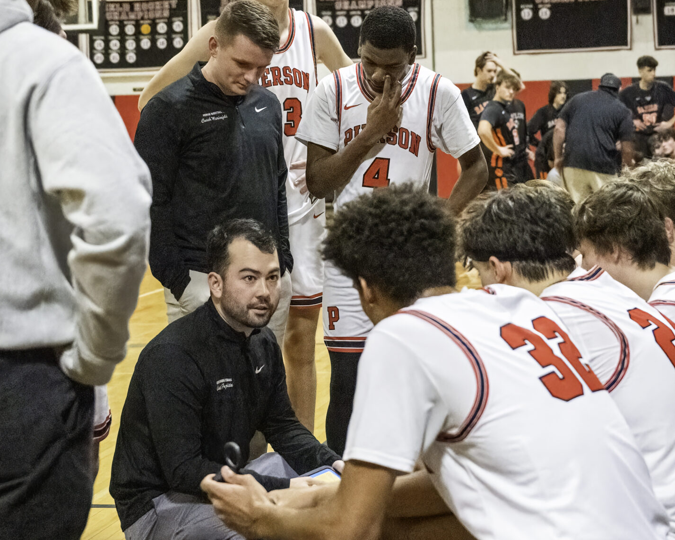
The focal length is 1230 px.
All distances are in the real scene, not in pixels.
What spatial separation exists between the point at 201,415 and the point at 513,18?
13594mm

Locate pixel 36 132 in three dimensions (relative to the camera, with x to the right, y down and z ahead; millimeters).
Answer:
(-443, -204, 1802)

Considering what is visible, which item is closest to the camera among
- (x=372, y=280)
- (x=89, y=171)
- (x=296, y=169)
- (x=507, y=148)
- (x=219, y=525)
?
(x=89, y=171)

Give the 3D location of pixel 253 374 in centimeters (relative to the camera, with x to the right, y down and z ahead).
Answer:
(-24, 29, 344)

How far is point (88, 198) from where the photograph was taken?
1763 millimetres

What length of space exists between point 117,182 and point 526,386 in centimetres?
75

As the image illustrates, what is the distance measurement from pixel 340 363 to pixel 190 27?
12691 mm

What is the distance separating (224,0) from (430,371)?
14650 mm

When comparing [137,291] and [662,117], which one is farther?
[662,117]

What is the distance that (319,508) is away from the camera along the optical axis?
210 centimetres

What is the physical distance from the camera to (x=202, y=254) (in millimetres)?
3816

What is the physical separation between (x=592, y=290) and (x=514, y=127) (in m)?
10.9

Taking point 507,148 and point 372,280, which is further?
point 507,148

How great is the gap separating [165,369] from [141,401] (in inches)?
5.0

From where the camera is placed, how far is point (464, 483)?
209 cm

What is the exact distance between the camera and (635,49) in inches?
628

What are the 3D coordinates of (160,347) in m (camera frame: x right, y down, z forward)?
(-0.49, 0.21, 3.37)

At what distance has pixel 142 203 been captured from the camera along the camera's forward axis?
1810mm

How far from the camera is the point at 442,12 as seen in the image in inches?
648

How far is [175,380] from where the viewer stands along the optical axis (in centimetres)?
330

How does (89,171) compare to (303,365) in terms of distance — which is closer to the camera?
(89,171)

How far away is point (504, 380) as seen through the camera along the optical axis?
2039mm

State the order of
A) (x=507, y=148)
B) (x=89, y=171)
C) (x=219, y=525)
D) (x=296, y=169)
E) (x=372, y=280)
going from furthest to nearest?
1. (x=507, y=148)
2. (x=296, y=169)
3. (x=219, y=525)
4. (x=372, y=280)
5. (x=89, y=171)
